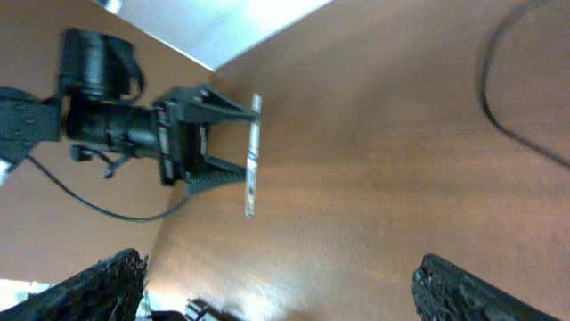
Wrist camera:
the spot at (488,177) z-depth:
32.2 centimeters
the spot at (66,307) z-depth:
6.2 centimeters
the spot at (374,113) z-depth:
47.6 centimeters
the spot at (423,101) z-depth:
41.7 centimeters
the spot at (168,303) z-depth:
75.8 centimeters
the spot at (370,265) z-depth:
39.0 centimeters
